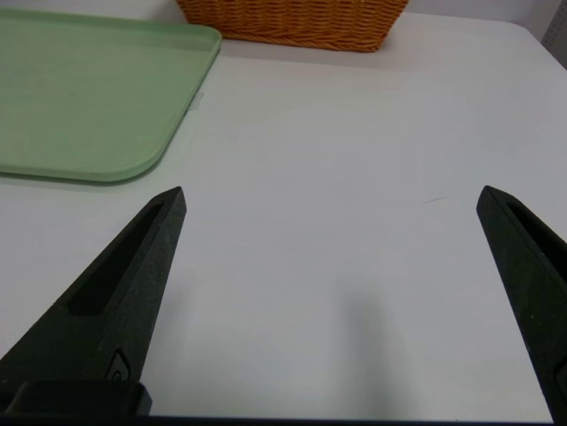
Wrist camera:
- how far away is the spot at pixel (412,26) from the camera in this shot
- 510mm
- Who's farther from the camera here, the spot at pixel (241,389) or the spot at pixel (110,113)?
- the spot at pixel (110,113)
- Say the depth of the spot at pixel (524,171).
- 294mm
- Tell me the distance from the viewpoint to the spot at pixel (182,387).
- 173mm
